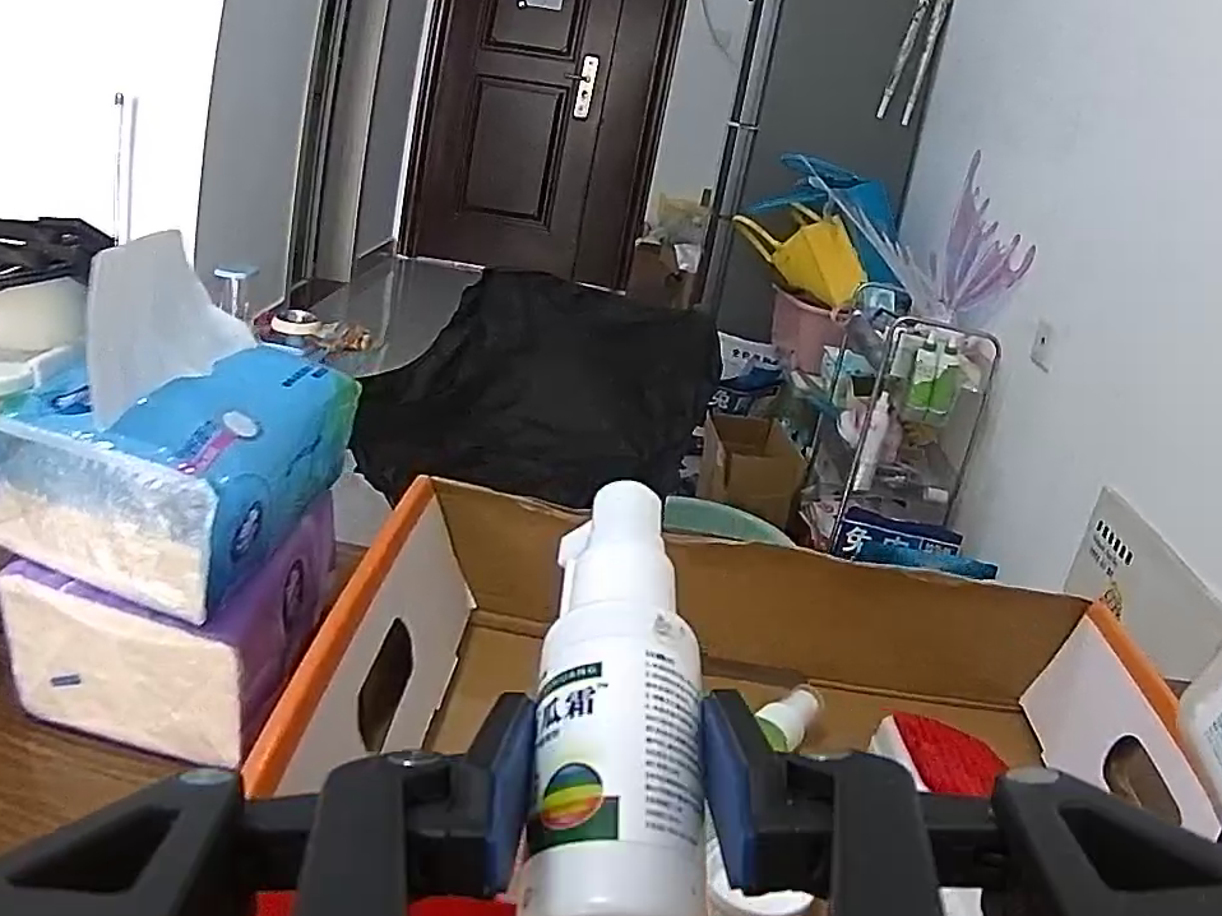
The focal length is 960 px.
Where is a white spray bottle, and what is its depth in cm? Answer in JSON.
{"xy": [615, 852], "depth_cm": 11.5}
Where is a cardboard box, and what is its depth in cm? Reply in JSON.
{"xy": [750, 466], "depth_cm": 213.7}
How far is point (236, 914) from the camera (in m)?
0.083
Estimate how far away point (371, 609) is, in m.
0.323
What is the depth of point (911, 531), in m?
1.894
